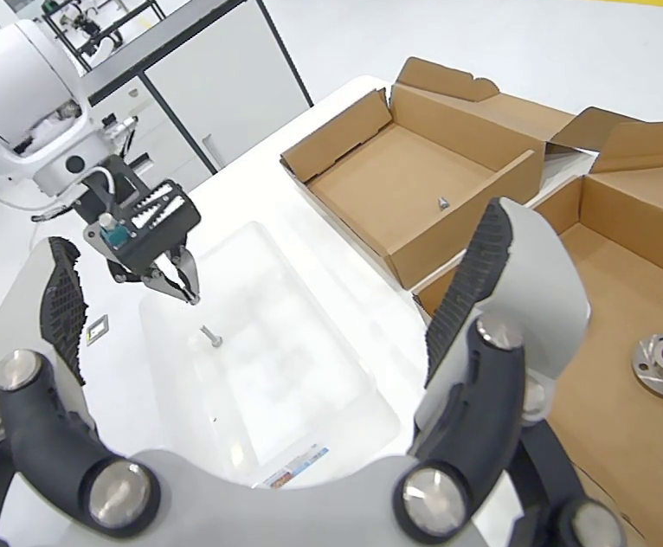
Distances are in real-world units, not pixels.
distance from point <150, 224> to point <292, 236> is roughly 0.374 m
The estimated distance from point <311, 204> to point <291, 93> is 0.653 m.
The depth of point <40, 116> is 0.295 m.
The depth gap between point <31, 154> and the farther point <305, 400> is 0.179 m.
Point <291, 93> and point <311, 204> differ in depth, and the closer of them is point <311, 204>.
From the viewpoint of this photo, point <292, 236> is 0.648 m away.
The distance from the camera to point <150, 224> is 0.280 m.
A straight line from point <31, 154> to point <305, 400> would be 0.365 m long.
